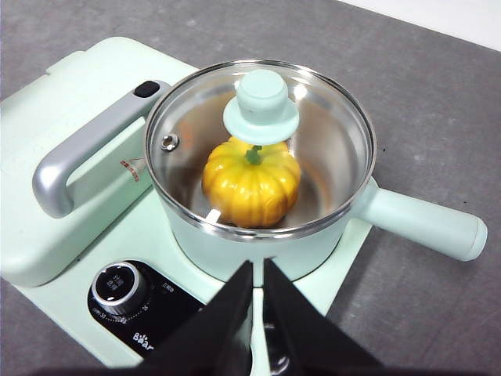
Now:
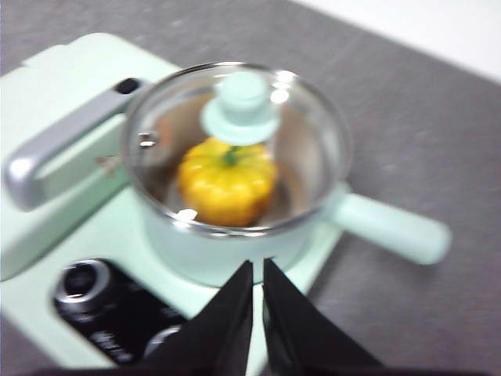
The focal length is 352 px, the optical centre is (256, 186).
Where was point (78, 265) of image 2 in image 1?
[111, 269]
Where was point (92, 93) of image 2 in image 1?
[115, 98]
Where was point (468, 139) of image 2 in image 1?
out of view
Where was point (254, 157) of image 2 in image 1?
[277, 155]
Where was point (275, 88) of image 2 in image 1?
[294, 84]
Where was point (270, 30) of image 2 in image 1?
[287, 22]
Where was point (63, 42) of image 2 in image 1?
[82, 48]
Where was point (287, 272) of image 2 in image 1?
[316, 270]
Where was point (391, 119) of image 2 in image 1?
[416, 107]
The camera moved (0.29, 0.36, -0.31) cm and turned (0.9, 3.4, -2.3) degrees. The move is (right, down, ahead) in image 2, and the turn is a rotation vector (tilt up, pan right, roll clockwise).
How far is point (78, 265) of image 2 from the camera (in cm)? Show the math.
In image 1: (111, 269)
Lens distortion: small
Without the rotation = (111, 269) rotated by (-0.9, -3.4, 2.3) degrees = (82, 271)
Disparity in y = 271 - 265 = 6 px, too small to triangulate
Estimated depth ≈ 25.2 cm
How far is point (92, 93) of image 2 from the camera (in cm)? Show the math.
In image 1: (115, 98)
Lens distortion: small
Without the rotation = (115, 98) rotated by (-0.9, -3.4, 2.3) degrees = (94, 96)
Disparity in y = 96 - 93 = 3 px, too small to triangulate
Estimated depth ≈ 33.9 cm
